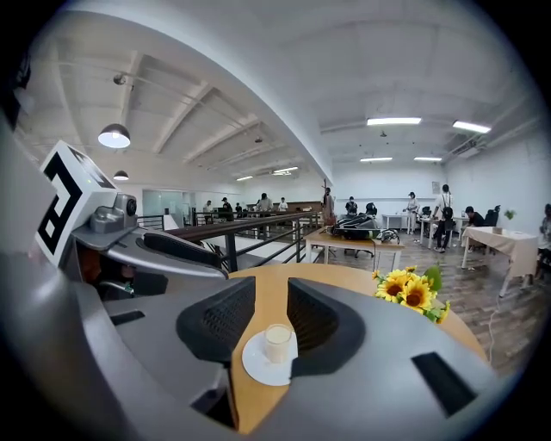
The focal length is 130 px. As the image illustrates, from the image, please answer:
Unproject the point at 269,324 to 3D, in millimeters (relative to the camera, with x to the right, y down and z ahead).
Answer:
(-14, 314, 315)

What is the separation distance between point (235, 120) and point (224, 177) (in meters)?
3.670

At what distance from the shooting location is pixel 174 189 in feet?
16.572

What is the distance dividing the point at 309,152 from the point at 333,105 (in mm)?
1683

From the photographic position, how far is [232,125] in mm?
3378

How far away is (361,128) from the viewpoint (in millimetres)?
3145

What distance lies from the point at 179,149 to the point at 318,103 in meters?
5.304

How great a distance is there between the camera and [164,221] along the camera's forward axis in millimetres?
4602

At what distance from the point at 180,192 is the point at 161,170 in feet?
4.526

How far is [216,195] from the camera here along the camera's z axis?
241.56 inches

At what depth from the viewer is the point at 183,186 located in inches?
212.15

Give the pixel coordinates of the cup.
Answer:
[278,342]

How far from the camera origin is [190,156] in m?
4.993

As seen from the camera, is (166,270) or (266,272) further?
(266,272)

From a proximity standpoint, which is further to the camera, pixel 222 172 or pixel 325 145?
pixel 222 172

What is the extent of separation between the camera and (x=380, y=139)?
3.461 m

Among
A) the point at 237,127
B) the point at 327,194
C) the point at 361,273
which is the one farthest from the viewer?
the point at 237,127

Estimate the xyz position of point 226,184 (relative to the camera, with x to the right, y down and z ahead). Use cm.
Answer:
(-247.7, -165.9, 656.6)
